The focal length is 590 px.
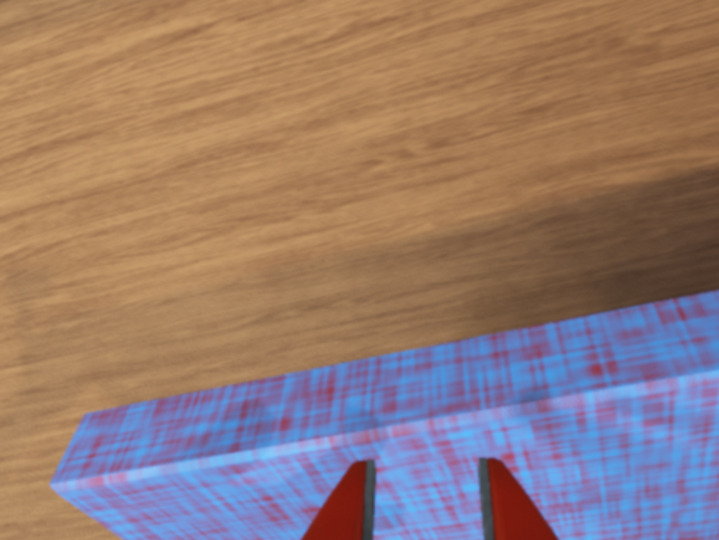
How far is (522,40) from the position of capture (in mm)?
720

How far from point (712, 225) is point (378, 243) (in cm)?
52.0

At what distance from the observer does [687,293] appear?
0.952 metres

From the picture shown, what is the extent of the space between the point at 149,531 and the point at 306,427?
0.076 m

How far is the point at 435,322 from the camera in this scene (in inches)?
40.92

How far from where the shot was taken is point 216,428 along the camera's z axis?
0.574 feet

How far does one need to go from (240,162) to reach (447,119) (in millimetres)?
297

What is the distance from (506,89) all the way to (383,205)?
24.3 centimetres

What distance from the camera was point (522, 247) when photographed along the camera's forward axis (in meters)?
0.918

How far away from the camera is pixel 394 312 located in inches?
40.56

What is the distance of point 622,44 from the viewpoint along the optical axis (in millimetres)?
711

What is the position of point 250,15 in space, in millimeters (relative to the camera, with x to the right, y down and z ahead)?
(-125, -298, 735)

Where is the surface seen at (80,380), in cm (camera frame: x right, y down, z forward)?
(-54.8, 22.1, 121.0)

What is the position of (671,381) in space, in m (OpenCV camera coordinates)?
(0.076, 0.027, 0.134)

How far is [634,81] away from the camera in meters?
0.737

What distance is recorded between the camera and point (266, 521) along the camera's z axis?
187 mm
